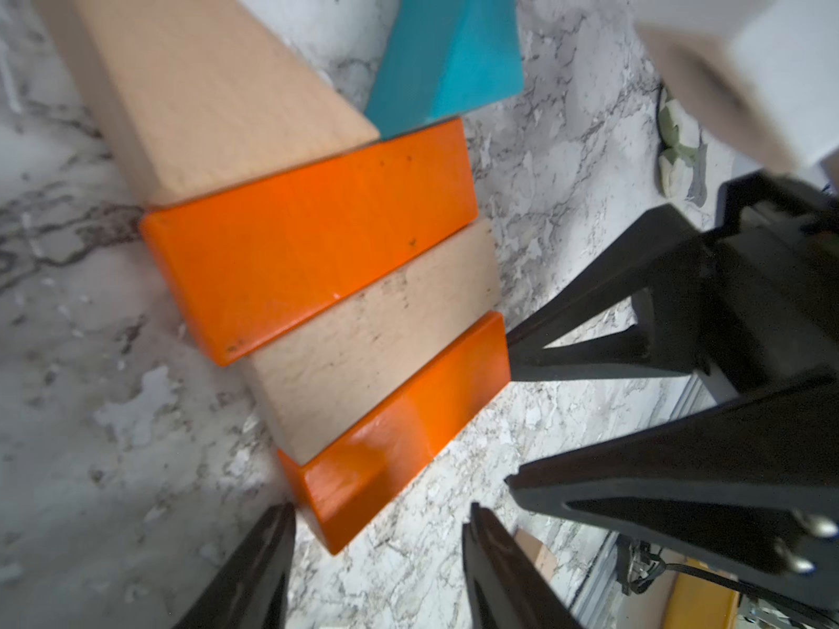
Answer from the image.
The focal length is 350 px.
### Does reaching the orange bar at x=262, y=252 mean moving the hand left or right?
left

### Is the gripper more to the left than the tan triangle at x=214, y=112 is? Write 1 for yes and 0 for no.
0

